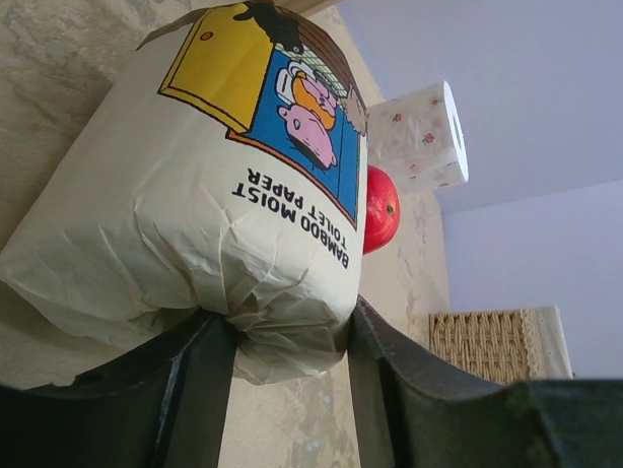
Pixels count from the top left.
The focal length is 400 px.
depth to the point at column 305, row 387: 11.3 in.
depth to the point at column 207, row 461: 4.0 in.
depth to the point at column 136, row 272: 4.0 in.
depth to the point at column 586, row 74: 23.0 in.
